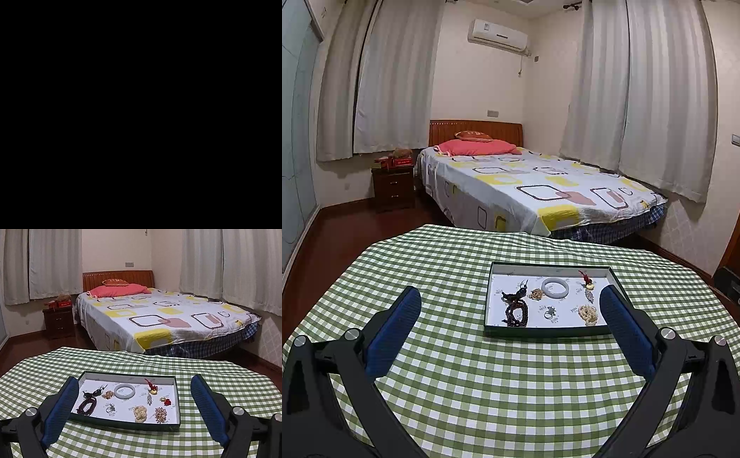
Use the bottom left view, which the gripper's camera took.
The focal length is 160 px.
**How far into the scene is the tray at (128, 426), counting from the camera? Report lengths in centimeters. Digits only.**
37.2

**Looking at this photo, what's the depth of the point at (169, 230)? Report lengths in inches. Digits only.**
90.6

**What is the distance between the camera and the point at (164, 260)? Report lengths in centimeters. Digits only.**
265.0

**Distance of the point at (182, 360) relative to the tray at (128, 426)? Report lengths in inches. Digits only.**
18.3

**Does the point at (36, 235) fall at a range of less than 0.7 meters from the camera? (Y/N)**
N

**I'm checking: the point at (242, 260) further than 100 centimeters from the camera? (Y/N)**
Y

